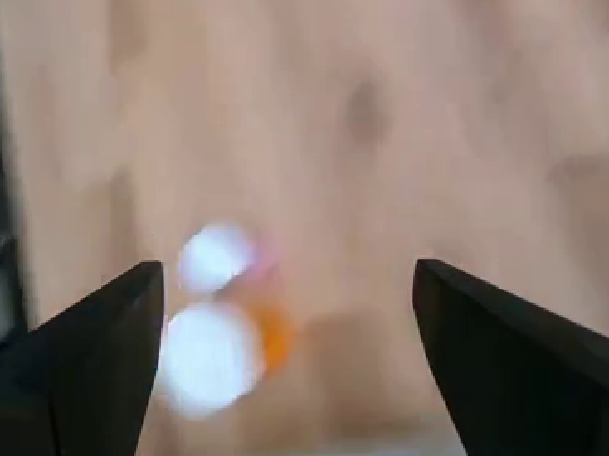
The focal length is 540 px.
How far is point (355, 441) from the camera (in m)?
0.27
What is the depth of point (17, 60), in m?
0.40
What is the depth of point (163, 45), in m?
0.35
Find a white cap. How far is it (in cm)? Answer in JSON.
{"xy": [209, 370], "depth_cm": 23.4}
